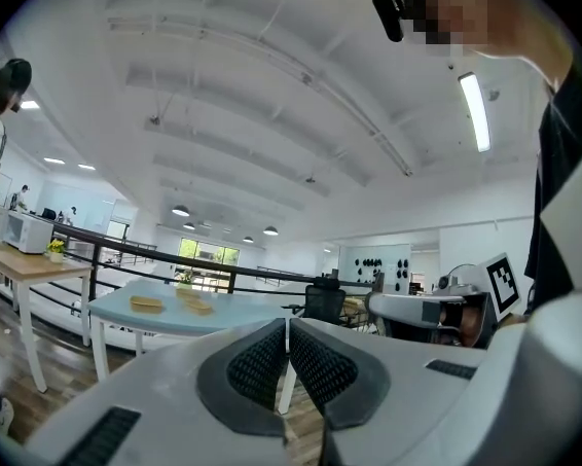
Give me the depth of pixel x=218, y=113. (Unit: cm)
248 centimetres
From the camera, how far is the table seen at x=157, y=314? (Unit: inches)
20 inches
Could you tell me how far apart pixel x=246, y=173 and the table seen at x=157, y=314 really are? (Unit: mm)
4575 millimetres
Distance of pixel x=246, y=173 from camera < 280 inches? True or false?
True
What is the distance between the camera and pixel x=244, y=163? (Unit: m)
4.03 metres
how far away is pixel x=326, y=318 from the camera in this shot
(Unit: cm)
164 centimetres
